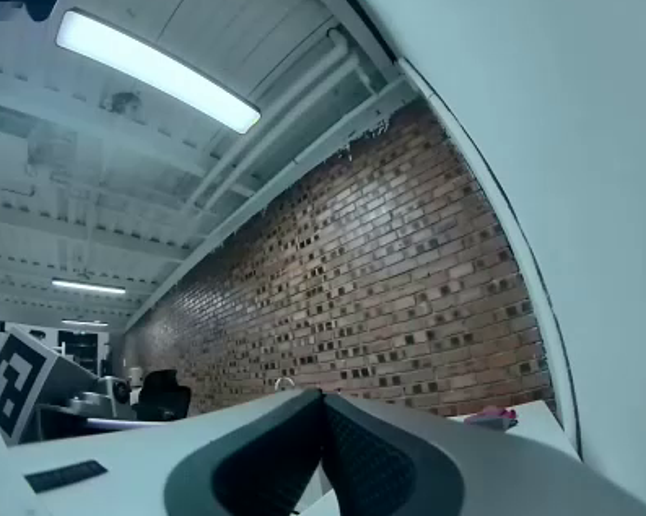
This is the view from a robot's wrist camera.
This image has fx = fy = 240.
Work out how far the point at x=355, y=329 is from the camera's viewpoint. 135.7 centimeters
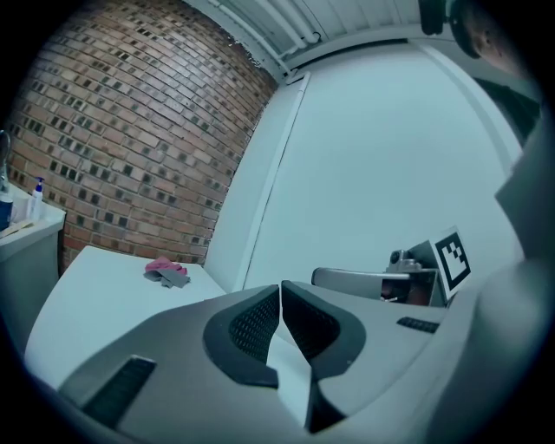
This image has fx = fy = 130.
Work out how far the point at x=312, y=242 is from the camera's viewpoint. 41.5 centimeters
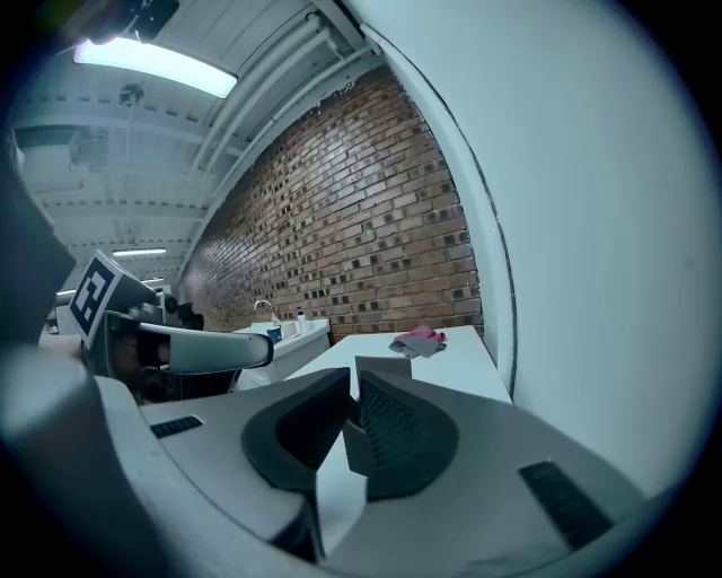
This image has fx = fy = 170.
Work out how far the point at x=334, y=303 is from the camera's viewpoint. 103.9 centimeters
